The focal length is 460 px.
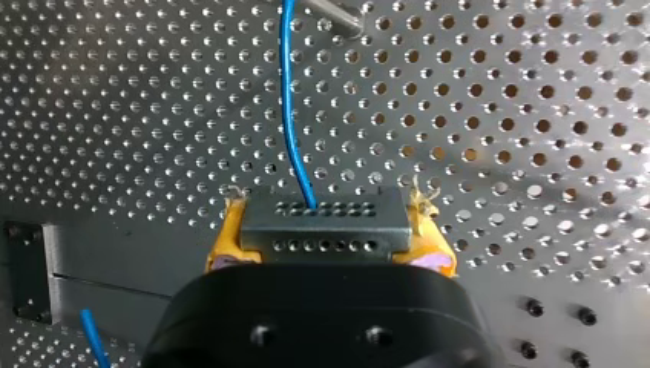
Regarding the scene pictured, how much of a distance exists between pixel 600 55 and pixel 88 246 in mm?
438

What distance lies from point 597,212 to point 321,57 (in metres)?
0.212

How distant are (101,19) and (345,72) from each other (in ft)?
0.727

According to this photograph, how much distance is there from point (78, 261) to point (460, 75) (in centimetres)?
38.1

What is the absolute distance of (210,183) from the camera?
0.387m

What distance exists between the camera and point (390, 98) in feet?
1.045

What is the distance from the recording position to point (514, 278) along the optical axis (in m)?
0.319

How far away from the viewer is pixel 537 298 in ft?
1.035

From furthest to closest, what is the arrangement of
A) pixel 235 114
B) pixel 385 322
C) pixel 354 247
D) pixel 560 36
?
pixel 235 114
pixel 560 36
pixel 354 247
pixel 385 322

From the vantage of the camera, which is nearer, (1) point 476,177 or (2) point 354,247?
(2) point 354,247

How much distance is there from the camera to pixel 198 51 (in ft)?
1.209

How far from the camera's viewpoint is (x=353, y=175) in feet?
1.142

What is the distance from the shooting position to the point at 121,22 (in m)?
0.385

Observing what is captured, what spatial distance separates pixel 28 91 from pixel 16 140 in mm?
49

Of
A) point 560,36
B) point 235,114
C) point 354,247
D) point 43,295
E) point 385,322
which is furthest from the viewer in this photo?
point 43,295

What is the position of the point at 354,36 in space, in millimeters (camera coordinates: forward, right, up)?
(317, 19, 110)

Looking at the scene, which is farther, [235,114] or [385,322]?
[235,114]

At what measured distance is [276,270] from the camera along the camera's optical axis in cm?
8.9

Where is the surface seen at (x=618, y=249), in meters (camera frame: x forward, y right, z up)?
(0.293, 0.185, -0.033)

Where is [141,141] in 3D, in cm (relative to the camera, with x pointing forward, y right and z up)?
(39.9, -15.9, 4.7)

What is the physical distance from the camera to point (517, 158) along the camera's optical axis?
304 mm

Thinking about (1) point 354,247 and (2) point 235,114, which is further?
(2) point 235,114

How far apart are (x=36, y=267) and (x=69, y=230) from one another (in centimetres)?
5.1
